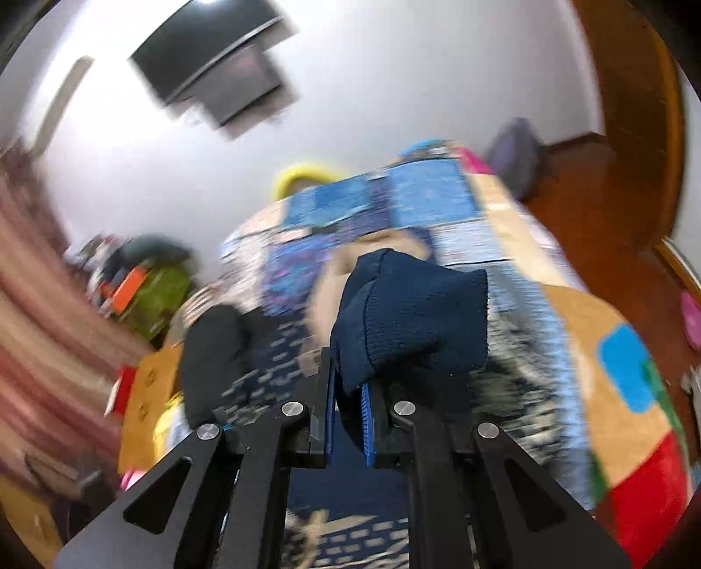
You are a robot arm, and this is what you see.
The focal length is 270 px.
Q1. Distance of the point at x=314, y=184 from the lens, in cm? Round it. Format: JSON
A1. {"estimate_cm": 136}

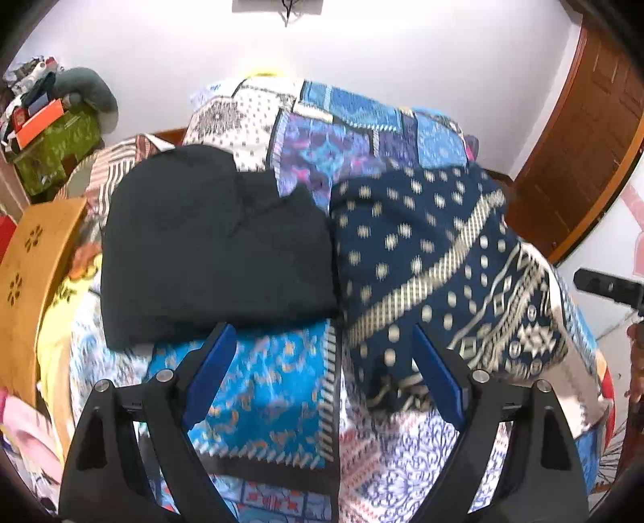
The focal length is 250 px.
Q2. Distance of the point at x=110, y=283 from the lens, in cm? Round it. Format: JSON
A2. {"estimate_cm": 18}

